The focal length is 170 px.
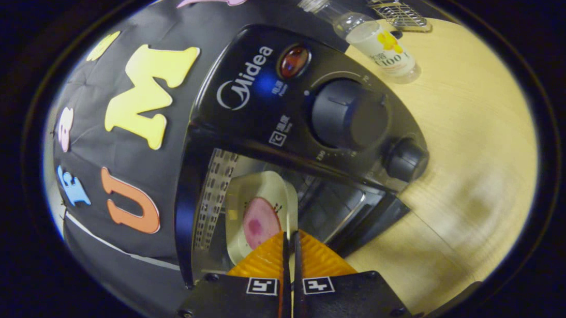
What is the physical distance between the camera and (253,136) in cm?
6.8

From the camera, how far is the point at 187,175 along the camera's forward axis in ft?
0.248

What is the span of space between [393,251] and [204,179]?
20.0 cm

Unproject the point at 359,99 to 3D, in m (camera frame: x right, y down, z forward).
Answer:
(0.028, -0.026, 0.054)

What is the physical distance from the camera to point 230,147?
70 millimetres

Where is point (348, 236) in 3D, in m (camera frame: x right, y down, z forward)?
(0.075, 0.101, 0.163)

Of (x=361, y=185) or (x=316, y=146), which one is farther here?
(x=361, y=185)

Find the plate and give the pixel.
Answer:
(267, 186)

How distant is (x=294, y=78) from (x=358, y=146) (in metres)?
0.041

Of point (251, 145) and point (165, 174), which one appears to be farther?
point (165, 174)

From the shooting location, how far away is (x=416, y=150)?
0.089m

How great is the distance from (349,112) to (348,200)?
0.145m

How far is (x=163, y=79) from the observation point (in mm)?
309

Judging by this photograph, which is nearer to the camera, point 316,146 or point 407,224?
point 316,146

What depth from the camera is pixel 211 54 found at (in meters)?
0.322

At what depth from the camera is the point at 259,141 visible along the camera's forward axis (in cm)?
7.0

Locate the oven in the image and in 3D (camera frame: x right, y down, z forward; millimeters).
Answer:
(287,134), at (2, -12, 71)

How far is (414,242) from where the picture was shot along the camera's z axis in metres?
0.111

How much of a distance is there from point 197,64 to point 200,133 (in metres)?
0.416
